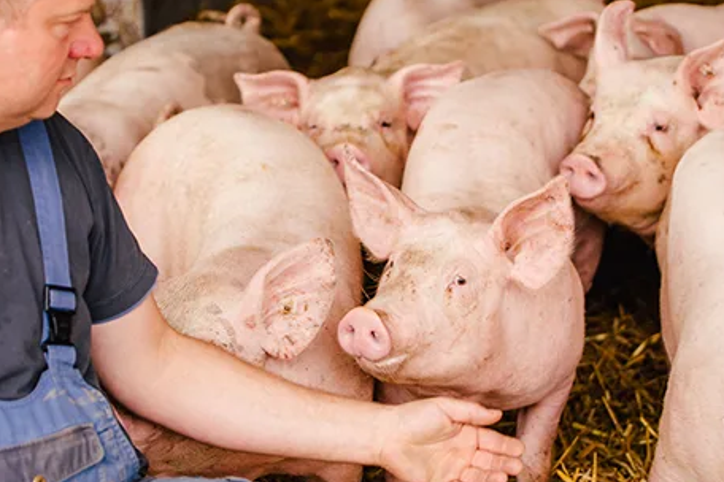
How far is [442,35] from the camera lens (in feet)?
17.3

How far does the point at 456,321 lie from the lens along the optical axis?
3187 millimetres

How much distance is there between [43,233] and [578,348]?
1703 millimetres

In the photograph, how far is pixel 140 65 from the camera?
5089 mm

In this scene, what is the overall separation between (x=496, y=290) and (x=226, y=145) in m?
1.12

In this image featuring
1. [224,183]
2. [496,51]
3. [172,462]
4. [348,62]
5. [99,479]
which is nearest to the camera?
[99,479]

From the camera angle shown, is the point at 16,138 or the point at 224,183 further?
the point at 224,183

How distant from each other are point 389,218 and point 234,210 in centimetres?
56

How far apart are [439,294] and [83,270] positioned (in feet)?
3.13

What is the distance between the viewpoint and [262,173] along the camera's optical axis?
3.90m

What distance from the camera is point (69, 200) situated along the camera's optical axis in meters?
2.50

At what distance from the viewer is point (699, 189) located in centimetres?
373

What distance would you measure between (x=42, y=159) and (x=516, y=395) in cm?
153

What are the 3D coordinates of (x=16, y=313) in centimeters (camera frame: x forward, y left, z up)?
(239, 59, -12)

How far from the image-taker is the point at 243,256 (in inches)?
135

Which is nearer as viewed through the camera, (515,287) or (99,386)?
(99,386)

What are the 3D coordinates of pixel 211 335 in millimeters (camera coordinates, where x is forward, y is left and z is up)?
(3111, 332, -209)

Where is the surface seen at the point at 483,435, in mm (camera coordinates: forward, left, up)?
(2603, -226, -361)

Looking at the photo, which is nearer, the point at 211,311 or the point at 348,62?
the point at 211,311

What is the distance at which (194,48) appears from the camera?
17.3 feet

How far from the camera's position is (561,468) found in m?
3.80

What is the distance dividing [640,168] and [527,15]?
142 cm

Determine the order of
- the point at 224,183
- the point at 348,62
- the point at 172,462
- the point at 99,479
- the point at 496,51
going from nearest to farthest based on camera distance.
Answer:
the point at 99,479, the point at 172,462, the point at 224,183, the point at 496,51, the point at 348,62
